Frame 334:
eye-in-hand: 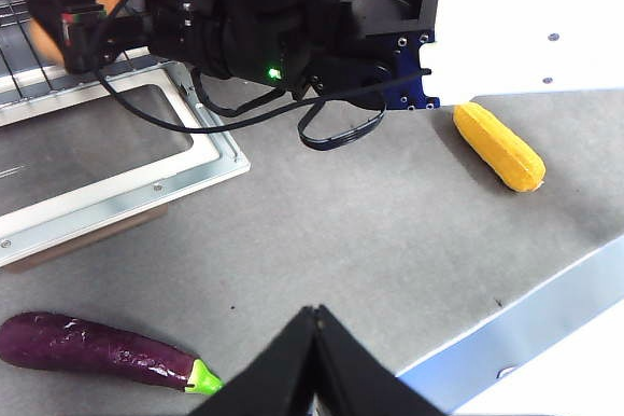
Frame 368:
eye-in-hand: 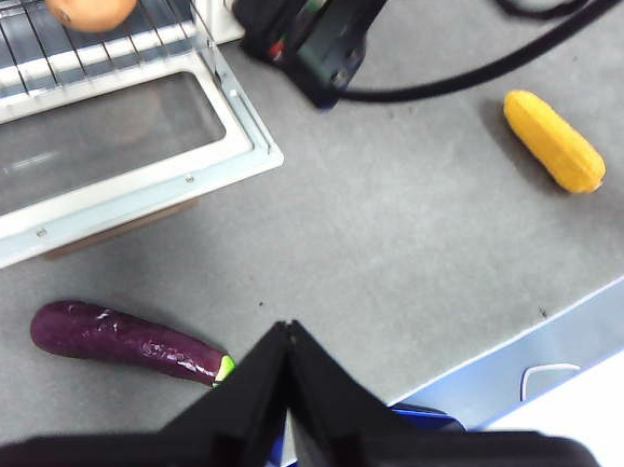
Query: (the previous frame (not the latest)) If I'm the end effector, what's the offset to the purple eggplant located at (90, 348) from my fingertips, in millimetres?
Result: 169 millimeters to the left / 148 millimeters down / 209 millimeters forward
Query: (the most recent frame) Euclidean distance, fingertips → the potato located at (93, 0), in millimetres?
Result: about 376 millimeters
